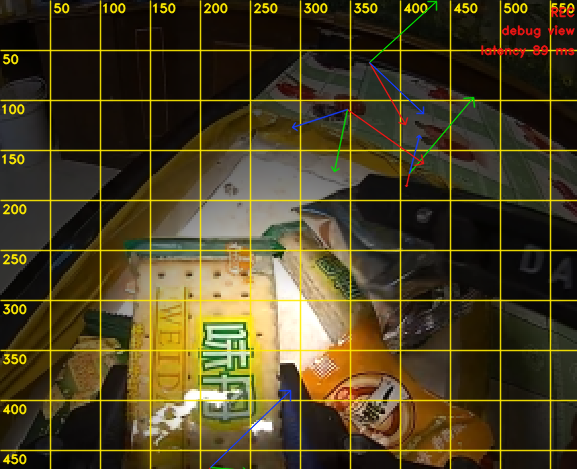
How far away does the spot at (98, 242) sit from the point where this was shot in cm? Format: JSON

{"value_cm": 15.5}

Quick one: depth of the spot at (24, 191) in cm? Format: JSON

{"value_cm": 136.2}

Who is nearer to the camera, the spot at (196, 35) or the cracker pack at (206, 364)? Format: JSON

{"value": "cracker pack at (206, 364)"}

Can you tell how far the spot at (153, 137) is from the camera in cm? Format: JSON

{"value_cm": 148.1}

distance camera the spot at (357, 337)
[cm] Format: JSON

{"value_cm": 16.6}

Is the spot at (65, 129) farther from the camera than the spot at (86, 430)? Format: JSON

{"value": true}

